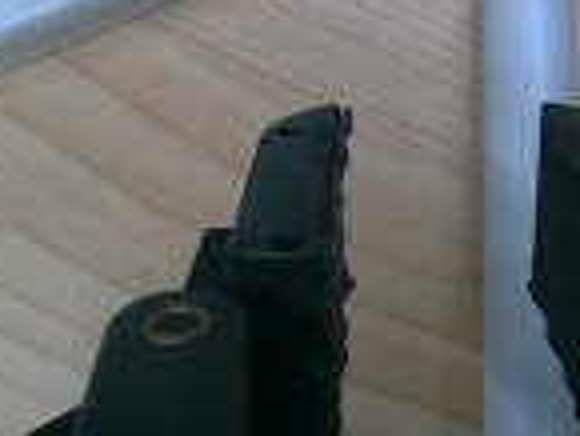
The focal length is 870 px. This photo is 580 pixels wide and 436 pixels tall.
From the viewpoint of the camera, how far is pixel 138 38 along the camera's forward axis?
0.151 metres

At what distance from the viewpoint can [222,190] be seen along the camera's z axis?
146 millimetres

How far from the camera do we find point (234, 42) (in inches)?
5.90

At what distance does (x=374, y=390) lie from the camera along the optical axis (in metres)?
0.140

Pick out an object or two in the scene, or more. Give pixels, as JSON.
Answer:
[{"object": "black-capped marker", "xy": [530, 134]}]

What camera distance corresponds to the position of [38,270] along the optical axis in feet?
0.484

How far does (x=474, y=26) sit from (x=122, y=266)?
0.072 meters

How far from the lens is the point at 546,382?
12.3cm

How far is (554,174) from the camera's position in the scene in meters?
0.091

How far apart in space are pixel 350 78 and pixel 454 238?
3.2 cm

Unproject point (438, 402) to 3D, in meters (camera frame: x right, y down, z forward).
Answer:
(0.023, 0.028, 0.139)

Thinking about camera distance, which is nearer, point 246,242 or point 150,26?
point 246,242

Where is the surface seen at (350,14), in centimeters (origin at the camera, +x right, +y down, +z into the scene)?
(1.1, -3.6, 14.9)

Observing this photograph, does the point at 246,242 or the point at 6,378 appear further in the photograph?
the point at 6,378

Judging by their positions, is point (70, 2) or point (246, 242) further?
point (70, 2)

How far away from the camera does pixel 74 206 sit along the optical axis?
0.148 metres

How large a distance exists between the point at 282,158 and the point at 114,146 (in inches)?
2.51

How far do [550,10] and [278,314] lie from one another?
0.264ft
